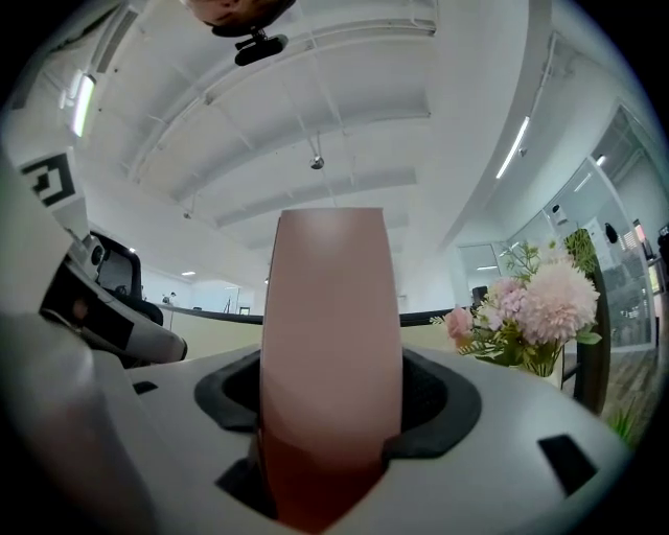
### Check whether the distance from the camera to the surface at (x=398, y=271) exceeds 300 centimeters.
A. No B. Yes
B. Yes

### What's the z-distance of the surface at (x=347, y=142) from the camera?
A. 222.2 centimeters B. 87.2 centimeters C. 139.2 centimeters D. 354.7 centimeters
A. 222.2 centimeters

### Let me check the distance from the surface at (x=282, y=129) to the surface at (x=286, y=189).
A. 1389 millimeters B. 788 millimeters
A. 1389 millimeters

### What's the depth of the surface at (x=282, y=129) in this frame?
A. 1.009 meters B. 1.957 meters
B. 1.957 meters

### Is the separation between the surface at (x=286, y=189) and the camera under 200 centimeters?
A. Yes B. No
B. No

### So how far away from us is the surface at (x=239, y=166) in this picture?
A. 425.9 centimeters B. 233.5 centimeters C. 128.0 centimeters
B. 233.5 centimeters

